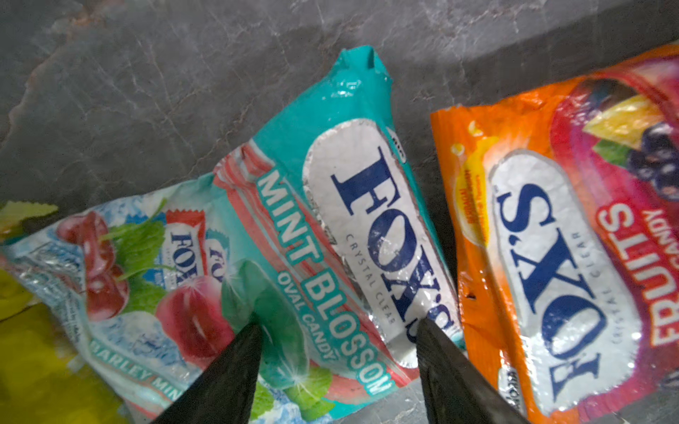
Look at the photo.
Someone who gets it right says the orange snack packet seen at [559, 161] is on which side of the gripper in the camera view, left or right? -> right
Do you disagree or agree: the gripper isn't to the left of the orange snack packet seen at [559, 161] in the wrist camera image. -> disagree
